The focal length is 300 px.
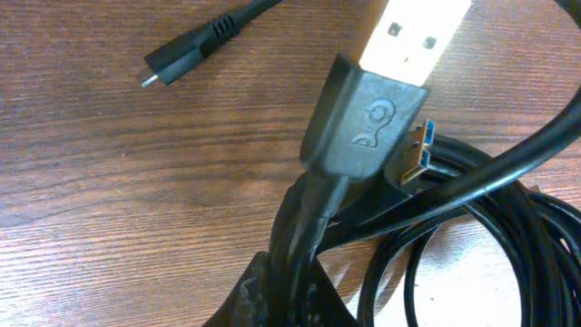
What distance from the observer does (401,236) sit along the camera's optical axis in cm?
16.0

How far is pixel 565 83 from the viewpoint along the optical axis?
184mm

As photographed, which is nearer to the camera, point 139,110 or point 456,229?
point 139,110

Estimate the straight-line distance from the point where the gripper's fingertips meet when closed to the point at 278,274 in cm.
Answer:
1.6

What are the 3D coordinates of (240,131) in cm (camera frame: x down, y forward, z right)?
(-1.5, 13.5, -2.3)

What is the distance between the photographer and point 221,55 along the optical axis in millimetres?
128

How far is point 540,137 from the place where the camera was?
0.070 meters

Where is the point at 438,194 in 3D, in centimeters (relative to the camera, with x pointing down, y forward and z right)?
(0.9, 8.1, 4.1)

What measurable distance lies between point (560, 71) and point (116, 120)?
25.0cm

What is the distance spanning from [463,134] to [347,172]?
0.131m

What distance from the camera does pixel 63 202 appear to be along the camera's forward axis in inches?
4.76

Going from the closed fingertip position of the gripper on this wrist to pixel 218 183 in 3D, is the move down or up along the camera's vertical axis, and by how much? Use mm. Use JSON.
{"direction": "up", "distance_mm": 25}

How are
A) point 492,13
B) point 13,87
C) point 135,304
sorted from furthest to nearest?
point 492,13 → point 135,304 → point 13,87

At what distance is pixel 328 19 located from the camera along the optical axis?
0.453 ft

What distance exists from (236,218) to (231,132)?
1.62 inches

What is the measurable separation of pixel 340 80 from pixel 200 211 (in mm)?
98

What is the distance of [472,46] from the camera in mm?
161

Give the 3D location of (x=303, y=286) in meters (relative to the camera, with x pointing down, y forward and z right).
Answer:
(0.032, 0.077, 0.003)

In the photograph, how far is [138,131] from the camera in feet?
0.407

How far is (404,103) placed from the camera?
0.065 metres

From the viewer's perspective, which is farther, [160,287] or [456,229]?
[456,229]

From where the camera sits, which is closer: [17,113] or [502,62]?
[17,113]

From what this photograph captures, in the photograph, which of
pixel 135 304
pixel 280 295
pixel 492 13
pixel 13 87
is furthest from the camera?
pixel 492 13

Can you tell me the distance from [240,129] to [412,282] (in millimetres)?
129

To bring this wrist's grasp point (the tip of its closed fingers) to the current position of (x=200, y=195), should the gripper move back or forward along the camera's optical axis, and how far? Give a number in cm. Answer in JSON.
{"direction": "forward", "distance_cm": 4.0}

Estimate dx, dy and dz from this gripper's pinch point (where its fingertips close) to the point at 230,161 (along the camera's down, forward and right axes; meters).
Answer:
(-0.035, 0.041, -0.027)

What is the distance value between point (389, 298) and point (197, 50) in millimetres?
169
